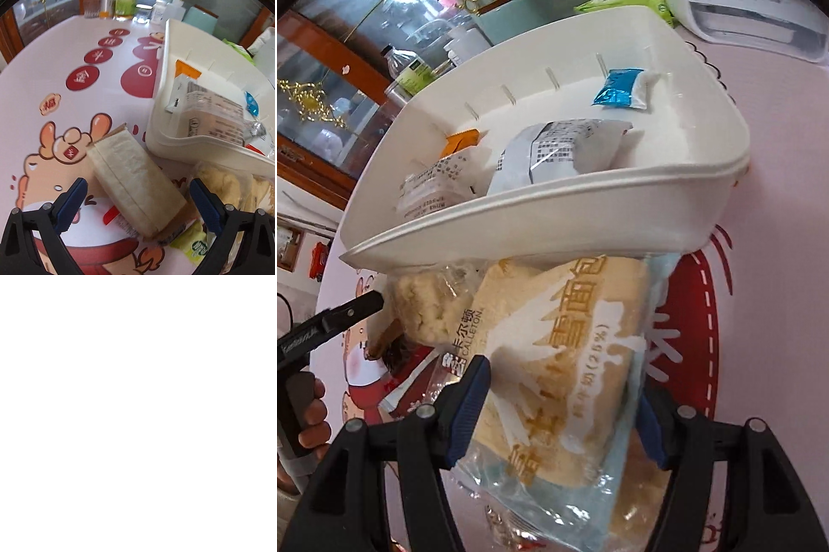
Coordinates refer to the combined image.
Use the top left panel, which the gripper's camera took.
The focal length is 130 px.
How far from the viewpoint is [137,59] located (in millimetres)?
218

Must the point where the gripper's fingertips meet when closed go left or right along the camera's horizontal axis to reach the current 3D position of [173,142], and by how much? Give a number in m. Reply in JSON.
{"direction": "right", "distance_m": 0.026}

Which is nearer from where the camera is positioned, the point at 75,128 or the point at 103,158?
the point at 103,158

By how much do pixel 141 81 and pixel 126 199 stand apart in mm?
172

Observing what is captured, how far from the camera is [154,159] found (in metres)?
0.15

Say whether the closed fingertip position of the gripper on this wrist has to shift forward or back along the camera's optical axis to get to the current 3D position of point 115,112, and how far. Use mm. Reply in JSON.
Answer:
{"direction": "forward", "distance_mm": 39}

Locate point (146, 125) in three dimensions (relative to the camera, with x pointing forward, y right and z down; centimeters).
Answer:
(16.8, 1.2, -1.5)

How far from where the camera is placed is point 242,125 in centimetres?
12.8

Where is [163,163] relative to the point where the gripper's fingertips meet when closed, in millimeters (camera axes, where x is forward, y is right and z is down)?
(24, 32, -10)

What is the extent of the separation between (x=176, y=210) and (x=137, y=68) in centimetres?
22.0

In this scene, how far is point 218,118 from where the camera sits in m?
0.13

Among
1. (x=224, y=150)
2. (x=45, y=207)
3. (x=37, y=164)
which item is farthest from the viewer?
(x=37, y=164)

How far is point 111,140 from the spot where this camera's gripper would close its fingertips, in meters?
0.05

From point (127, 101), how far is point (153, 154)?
0.08 meters

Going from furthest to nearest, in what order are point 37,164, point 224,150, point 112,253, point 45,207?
point 37,164 → point 112,253 → point 224,150 → point 45,207

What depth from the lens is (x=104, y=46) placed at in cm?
22.6

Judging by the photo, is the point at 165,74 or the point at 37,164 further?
the point at 37,164

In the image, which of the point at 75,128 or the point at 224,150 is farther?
the point at 75,128

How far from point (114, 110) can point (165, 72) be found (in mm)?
96

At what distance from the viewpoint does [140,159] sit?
132 millimetres

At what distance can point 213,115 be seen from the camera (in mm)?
127

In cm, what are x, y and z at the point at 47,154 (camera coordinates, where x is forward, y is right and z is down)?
(13.4, -11.4, 2.0)

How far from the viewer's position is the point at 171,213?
105mm

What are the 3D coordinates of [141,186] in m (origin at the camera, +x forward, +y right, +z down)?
(0.116, 0.003, 0.046)

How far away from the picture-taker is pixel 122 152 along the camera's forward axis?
5.23 inches

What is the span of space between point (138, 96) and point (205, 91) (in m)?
0.09
